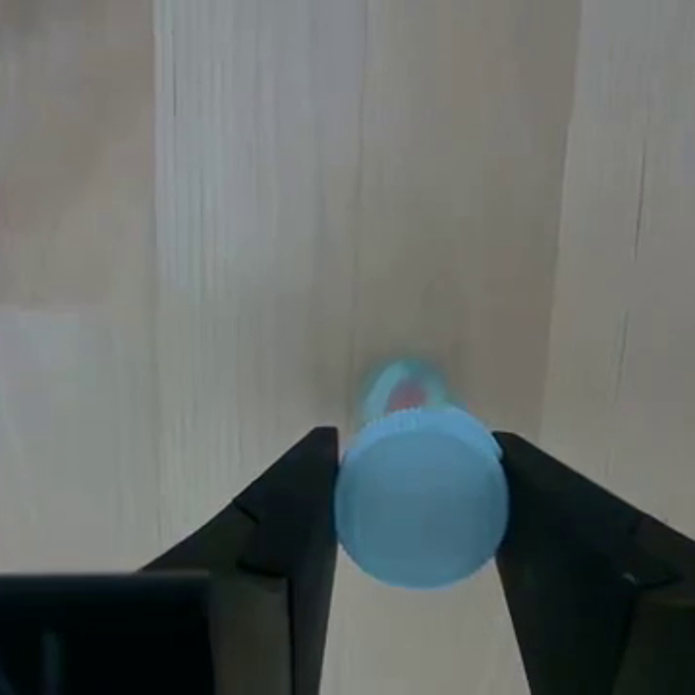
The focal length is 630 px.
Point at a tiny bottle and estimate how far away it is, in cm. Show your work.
Pixel: (416, 506)
Edge pixels: (338, 473), (504, 473)
Apparent size = 504 − 338 = 166 px
Actual size ≈ 2.3 cm
Distance = focal length × actual size ÷ apparent size = 630 × 2.3 ÷ 166 = 8.7 cm
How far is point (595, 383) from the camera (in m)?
0.150
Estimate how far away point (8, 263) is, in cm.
14.5
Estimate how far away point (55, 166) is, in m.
0.142
